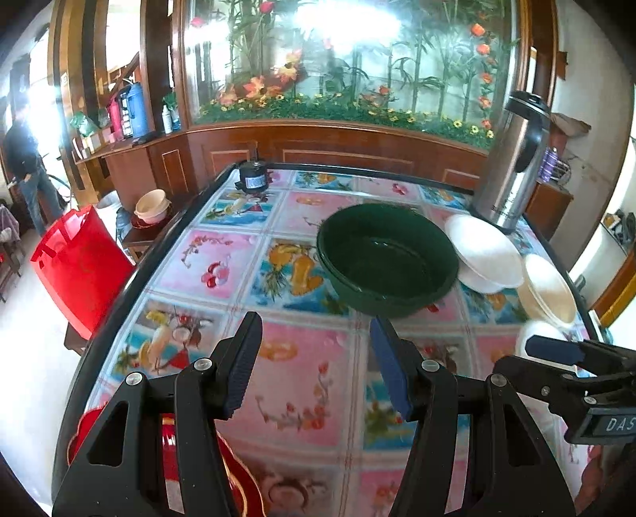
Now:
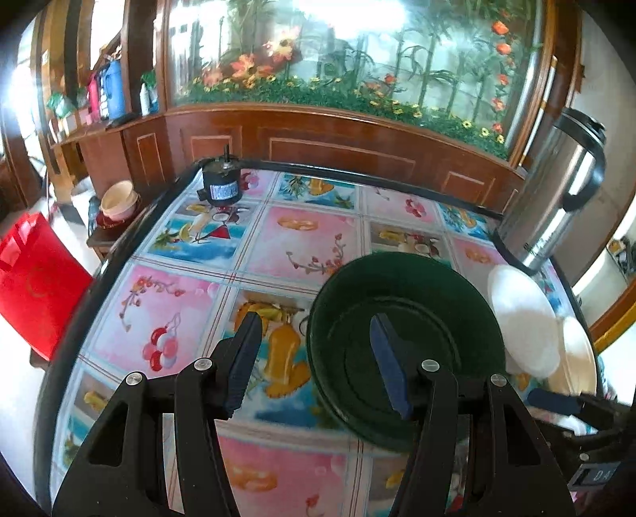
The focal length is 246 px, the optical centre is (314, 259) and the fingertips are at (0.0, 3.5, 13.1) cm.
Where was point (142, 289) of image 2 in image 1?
[199, 243]
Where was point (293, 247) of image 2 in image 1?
[308, 214]
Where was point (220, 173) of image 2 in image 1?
[253, 168]
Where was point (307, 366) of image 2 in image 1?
[320, 276]
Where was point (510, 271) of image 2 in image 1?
[470, 219]
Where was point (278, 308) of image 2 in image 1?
[298, 246]
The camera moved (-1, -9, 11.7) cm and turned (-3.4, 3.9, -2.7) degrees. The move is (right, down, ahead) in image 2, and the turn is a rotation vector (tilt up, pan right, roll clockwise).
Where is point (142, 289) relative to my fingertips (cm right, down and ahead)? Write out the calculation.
Same point in image 1: (199, 243)
Lens distortion: too large to triangulate
Depth ≈ 22.8 cm
Right of the camera ≈ -19.5 cm
Down from the camera ≈ 3.3 cm
From the fingertips = (right, down, depth) − fingertips = (-19.5, 3.3, 22.8) − (0.0, 3.5, 13.1) = (-19.5, -0.2, 9.7) cm
Would closing now pinch that exact spot? no
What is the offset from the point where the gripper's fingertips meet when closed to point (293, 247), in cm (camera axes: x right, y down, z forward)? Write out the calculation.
Same point in image 1: (308, 214)
Lens distortion: small
With the camera's turn undone = (308, 214) rotated by (3.4, -3.9, 2.7) degrees = (294, 198)
Disparity in y = 198 − 247 = -49 px
Pixels from centre = 198 − 259 = -61 px
Depth = (focal length × move down − pixels from centre × move ahead) ÷ disparity = (246 × (-9) − (-61) × 11.7) ÷ (-49) = (-2214 − (-713.7)) ÷ (-49) = -1500.3 ÷ (-49) = 30.6 cm
Right of the camera = (x − centre x) × depth ÷ focal length = (293 − 314) × 30.6 ÷ 246 = -2.6 cm
Down from the camera = (y − centre y) × depth ÷ focal length = (247 − 259) × 30.6 ÷ 246 = -1.5 cm
From the fingertips = (right, down, depth) − fingertips = (-2.6, -1.5, 30.6) − (0.0, 3.5, 13.1) = (-2.6, -5.0, 17.5) cm
Would closing now pinch that exact spot? no
